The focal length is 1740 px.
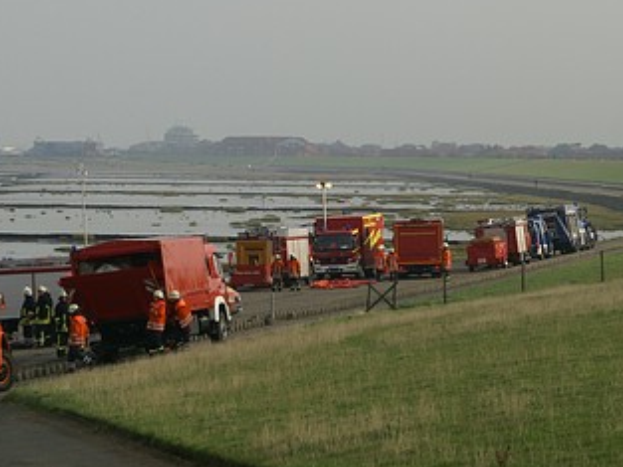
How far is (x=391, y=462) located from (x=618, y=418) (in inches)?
112

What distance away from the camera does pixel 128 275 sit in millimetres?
43299

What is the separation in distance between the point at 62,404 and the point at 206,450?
9771mm

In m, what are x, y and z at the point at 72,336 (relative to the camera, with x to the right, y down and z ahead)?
(-5.70, 2.47, 41.18)

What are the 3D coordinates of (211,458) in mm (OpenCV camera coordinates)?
(-1265, 2867, 22030)

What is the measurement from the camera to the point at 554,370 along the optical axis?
26.2 m

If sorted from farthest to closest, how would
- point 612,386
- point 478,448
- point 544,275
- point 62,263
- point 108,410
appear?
point 544,275 → point 62,263 → point 108,410 → point 612,386 → point 478,448

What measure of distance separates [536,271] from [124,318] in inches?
1213

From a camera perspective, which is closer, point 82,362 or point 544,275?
point 82,362

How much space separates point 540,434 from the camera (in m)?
20.1

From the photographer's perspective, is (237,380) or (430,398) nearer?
(430,398)

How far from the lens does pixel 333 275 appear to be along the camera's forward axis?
3027 inches

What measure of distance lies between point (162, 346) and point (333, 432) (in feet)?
68.9

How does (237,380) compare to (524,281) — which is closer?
(237,380)

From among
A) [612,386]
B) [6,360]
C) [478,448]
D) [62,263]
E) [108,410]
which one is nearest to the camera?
[478,448]

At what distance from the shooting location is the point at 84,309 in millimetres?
43757

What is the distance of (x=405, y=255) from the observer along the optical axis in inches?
3002

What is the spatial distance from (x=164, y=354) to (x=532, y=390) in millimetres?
18924

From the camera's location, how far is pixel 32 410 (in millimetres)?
32878

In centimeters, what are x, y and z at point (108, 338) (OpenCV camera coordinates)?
(-518, 270, 4409)

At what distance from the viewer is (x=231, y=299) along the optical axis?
5072 centimetres

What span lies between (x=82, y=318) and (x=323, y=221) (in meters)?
38.1

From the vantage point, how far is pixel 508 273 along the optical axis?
7284 centimetres
